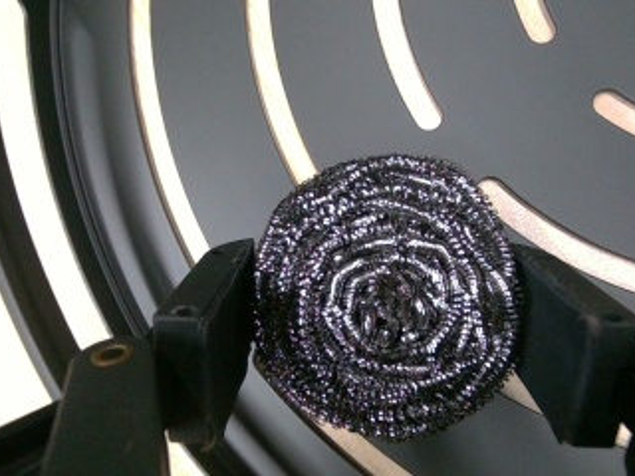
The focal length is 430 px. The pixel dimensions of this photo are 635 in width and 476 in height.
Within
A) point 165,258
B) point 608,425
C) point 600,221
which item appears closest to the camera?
point 608,425

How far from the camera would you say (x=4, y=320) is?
0.145m

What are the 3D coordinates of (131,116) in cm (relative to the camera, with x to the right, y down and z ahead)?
(-6.0, -4.0, 14.1)

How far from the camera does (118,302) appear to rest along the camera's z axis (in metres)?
0.136

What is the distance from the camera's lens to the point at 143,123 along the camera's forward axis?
0.141 m

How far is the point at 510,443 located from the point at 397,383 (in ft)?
0.231

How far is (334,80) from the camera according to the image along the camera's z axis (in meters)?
0.131

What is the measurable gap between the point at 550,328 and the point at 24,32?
0.169 meters

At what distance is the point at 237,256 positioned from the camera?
87mm

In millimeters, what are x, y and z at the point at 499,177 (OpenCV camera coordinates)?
(52, -17, 121)

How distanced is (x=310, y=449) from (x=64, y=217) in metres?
0.107

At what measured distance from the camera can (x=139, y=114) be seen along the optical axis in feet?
0.463

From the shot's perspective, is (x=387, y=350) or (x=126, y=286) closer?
(x=387, y=350)

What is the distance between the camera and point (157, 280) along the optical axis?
0.135 metres

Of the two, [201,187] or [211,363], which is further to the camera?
[201,187]

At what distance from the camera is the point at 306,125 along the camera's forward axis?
13.1 cm

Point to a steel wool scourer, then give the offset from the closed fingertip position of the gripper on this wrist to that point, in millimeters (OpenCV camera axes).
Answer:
(385,292), offset (-2, 0, -44)

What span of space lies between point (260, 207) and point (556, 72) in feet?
0.308
